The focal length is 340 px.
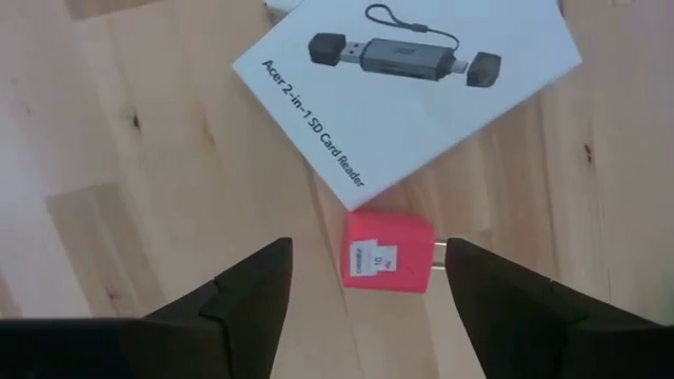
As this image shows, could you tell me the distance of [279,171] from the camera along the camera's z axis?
0.173 metres

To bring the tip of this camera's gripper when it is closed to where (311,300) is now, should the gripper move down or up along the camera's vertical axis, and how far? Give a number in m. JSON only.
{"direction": "down", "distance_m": 0.041}

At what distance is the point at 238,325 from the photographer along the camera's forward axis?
64 mm

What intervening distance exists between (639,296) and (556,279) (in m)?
0.055

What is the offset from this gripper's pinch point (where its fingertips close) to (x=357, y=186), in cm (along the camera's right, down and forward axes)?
(-0.2, -2.1, 4.9)

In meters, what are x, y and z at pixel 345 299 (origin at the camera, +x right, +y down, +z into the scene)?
(0.004, 0.060, 0.190)

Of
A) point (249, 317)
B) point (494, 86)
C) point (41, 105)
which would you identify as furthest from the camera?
point (41, 105)

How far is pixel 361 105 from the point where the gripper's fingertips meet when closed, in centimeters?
6.3

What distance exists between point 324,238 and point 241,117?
7.4 cm

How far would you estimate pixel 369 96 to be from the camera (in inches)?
5.55

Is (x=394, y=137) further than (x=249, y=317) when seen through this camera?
Yes

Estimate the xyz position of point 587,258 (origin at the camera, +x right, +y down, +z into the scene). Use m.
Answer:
(0.142, 0.038, 0.195)

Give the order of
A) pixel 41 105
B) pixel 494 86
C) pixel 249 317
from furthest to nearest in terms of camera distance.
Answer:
pixel 41 105, pixel 494 86, pixel 249 317

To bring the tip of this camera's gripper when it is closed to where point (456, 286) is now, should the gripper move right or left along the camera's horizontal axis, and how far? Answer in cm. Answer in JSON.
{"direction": "right", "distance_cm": 2.3}

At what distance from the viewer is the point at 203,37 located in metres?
0.159

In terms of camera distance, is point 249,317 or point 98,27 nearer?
point 249,317

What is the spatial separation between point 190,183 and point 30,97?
82 millimetres

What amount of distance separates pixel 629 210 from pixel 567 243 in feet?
0.128

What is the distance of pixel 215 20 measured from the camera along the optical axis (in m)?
0.158

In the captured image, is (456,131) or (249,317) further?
(456,131)

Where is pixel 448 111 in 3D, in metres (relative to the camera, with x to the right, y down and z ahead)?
(0.045, -0.034, 0.143)

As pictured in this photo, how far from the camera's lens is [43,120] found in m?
0.161

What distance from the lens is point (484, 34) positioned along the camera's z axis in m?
0.133

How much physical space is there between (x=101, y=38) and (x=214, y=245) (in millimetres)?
110

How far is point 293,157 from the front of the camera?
17.2 cm

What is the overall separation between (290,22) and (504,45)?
0.085 meters

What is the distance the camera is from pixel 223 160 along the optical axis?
17.0 centimetres
